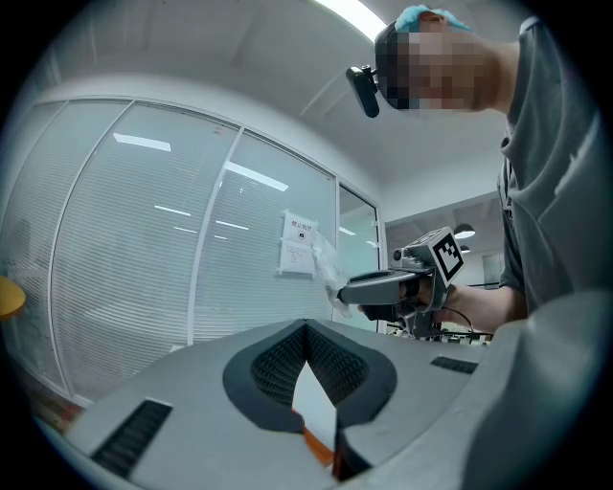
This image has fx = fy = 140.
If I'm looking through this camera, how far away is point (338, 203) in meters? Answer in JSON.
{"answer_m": 1.49}
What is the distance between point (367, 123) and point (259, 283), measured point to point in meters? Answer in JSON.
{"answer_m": 2.59}
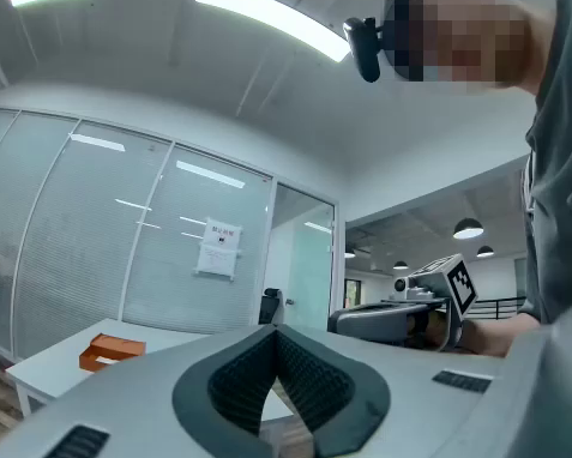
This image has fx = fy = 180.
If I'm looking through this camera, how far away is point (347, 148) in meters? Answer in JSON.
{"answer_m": 2.68}
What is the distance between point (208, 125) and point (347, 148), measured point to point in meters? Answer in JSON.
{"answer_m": 2.07}
